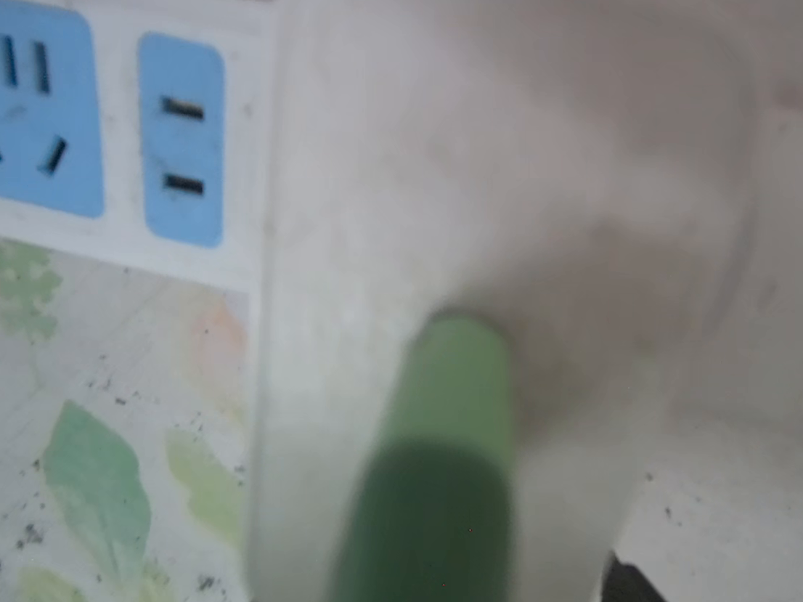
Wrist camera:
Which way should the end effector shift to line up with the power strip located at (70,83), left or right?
From what I can see, left.
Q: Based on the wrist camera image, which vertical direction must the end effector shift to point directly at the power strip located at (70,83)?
Up, as the camera sees it.
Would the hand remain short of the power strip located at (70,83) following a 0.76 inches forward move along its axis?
Yes.
